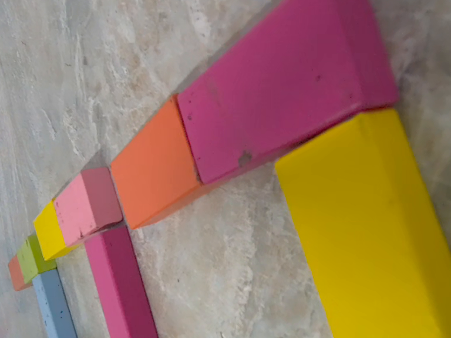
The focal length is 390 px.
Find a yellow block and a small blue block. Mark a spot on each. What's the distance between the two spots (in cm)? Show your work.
Yellow block: at (408, 336), depth ≈ 8.3 cm
Small blue block: at (47, 284), depth ≈ 31.6 cm
Difference in the image plane ≈ 19.1 cm
Depth difference = 31.6 - 8.3 = 23.3 cm
Straight-line distance = sqrt(difference in the image plane^2 + depth difference^2) = sqrt(19.1^2 + 23.3^2) = 30.1 cm
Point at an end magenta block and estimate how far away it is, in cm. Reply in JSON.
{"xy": [306, 72], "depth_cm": 8.9}
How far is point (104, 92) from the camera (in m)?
0.197
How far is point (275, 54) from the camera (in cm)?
9.4
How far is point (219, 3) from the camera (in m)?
0.126
